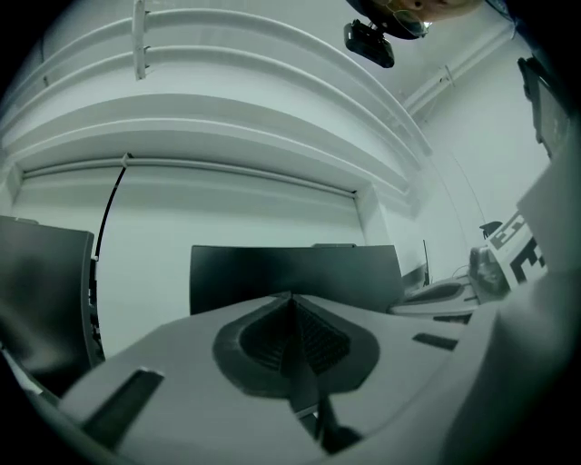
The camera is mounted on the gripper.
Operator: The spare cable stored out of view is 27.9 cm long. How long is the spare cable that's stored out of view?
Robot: The spare cable is 27.9 cm long.
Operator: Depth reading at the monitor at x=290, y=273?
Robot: approximately 8.2 inches
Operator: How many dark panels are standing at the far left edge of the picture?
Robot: Just one.
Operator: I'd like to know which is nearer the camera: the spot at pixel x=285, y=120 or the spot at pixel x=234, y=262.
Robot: the spot at pixel x=234, y=262
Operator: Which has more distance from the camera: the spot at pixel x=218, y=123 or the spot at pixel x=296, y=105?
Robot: the spot at pixel x=296, y=105
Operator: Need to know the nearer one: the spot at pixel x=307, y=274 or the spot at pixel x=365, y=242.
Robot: the spot at pixel x=307, y=274
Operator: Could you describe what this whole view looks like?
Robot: This is a fisheye view of a pale, greenish-tinted room, with dark corners around the edge of the picture. Dark rectangular panels stand in front of a white wall with pipes or rails running along it. A grey surface with a dark, angular piece in its middle fills the lower part of the view.
